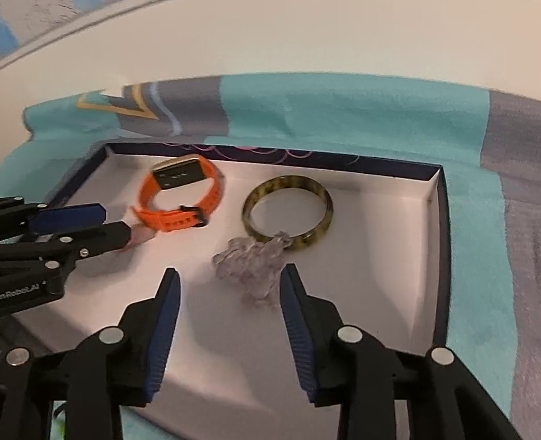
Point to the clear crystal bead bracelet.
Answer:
(253, 262)

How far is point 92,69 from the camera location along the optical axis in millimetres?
340

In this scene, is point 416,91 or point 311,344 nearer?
point 311,344

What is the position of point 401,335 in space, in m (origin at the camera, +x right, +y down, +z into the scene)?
(0.070, 0.061, 0.150)

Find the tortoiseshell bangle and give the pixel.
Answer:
[289, 214]

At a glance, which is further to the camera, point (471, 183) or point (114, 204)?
point (114, 204)

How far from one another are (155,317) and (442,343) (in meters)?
0.115

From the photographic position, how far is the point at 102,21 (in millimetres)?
280

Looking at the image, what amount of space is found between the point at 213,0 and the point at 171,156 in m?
0.153

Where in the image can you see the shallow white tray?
(432, 233)

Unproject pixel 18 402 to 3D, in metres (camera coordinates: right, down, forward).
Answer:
(-0.052, 0.042, 0.044)

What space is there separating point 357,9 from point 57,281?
0.907 feet

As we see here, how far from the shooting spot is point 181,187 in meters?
0.255

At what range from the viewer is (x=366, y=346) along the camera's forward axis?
0.076m

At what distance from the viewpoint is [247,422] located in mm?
133

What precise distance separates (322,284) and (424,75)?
0.195m

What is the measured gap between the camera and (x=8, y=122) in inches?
20.60

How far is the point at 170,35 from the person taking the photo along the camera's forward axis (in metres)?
0.277

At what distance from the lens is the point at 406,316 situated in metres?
0.156

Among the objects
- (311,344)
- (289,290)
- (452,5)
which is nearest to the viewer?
(311,344)
